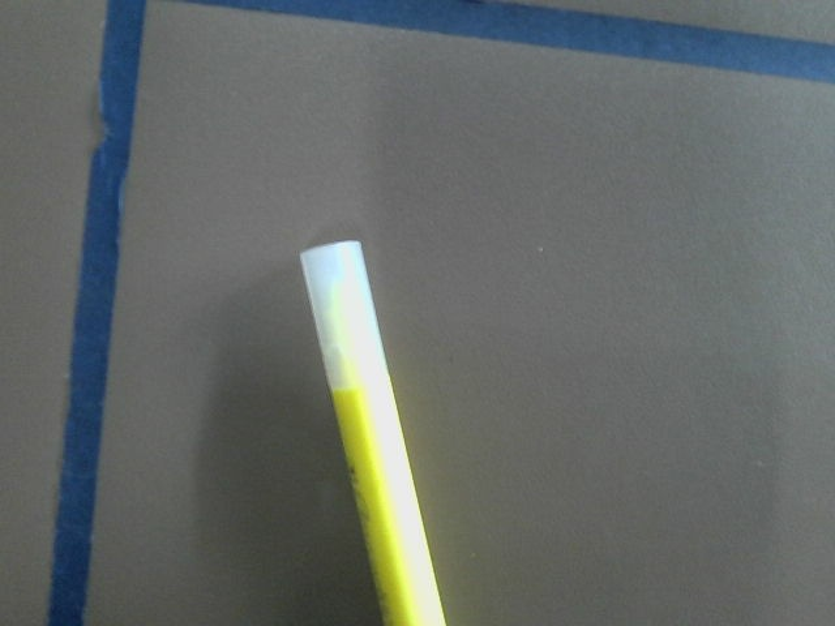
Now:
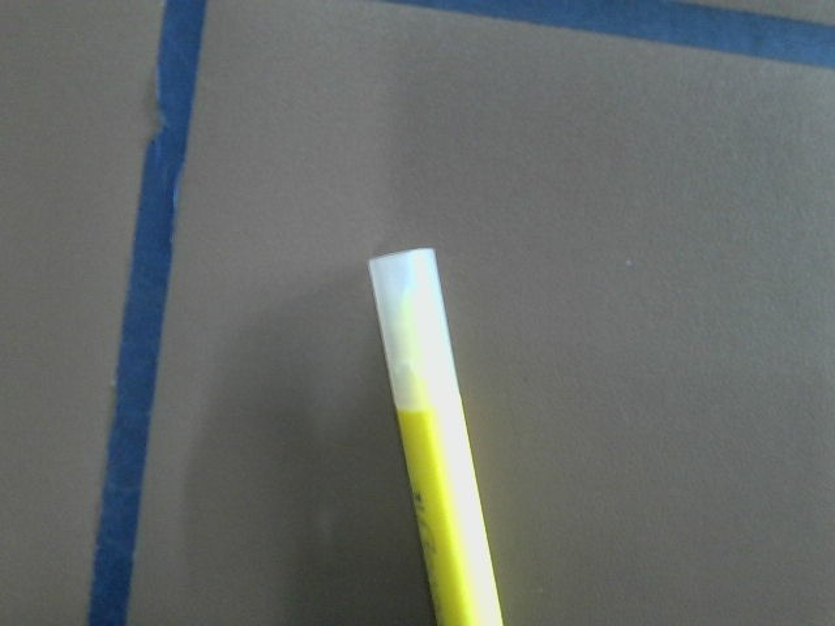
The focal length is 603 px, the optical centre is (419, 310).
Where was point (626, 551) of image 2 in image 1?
[549, 514]
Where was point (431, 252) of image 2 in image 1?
[357, 244]
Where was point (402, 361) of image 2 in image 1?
[333, 345]
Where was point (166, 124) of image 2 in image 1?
[110, 134]
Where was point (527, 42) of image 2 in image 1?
[440, 51]
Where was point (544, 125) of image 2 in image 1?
[459, 126]
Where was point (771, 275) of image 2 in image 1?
[670, 257]
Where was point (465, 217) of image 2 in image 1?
[389, 212]
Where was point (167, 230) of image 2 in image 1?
[114, 232]
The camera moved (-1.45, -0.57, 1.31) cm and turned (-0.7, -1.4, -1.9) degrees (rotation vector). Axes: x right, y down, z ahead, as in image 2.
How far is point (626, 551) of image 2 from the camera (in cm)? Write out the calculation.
In image 1: (549, 514)
Lens distortion: small
Corrected for the turn = (549, 514) rotated by (0.7, 1.4, 1.9) degrees = (557, 511)
Disparity in x = 557 - 626 = -69 px
Pixels from centre = 557 - 419 = 138 px
Depth = (focal length * move right - pixels from centre * move ahead) / disparity = (603 * (-1.45) - 138 * 1.31) / (-69) = (-874.35 - 180.78) / (-69) = -1055.13 / (-69) = 15.3 cm
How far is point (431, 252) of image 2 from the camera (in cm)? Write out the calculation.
In image 1: (357, 244)
Lens distortion: small
Corrected for the turn = (357, 244) rotated by (0.7, 1.4, 1.9) degrees = (374, 235)
Disparity in x = 374 - 431 = -57 px
Pixels from centre = 374 - 419 = -45 px
Depth = (focal length * move right - pixels from centre * move ahead) / disparity = (603 * (-1.45) - (-45) * 1.31) / (-57) = (-874.35 - (-58.95)) / (-57) = -815.4 / (-57) = 14.3 cm
